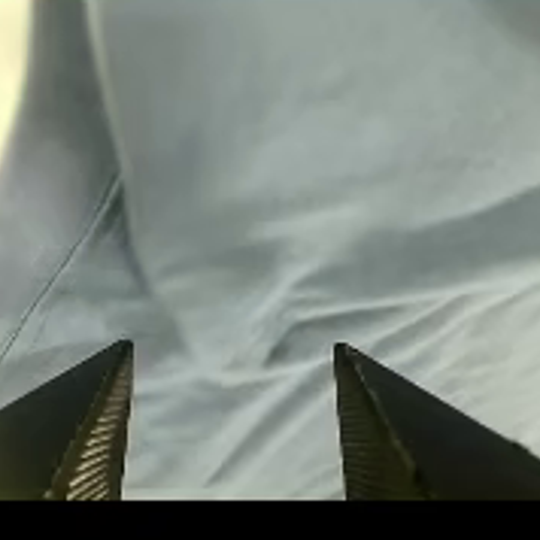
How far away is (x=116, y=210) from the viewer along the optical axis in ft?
0.554

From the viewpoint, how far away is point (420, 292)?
0.242 meters

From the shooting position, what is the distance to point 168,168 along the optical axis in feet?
0.543

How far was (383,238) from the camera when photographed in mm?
214

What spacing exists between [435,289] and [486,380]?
0.083 meters

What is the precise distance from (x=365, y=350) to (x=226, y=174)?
10.5 centimetres

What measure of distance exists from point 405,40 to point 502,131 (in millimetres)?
50

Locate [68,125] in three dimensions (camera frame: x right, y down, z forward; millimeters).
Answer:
(-41, -30, 147)

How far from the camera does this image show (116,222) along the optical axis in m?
0.172

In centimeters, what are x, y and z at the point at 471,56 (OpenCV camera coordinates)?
(4.8, -5.1, 17.5)

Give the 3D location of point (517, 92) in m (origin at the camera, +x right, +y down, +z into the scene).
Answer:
(0.064, -0.046, 0.189)

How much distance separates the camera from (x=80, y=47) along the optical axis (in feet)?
0.447

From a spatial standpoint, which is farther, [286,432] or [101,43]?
[286,432]

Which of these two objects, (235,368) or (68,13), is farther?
(235,368)

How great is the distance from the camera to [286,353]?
0.785 feet

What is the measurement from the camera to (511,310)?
273mm

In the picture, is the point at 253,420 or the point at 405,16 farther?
the point at 253,420

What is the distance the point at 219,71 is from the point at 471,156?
0.273 feet

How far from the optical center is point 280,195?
7.30 inches

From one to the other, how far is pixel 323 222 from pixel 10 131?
0.088 metres

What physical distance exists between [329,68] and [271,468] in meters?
0.183
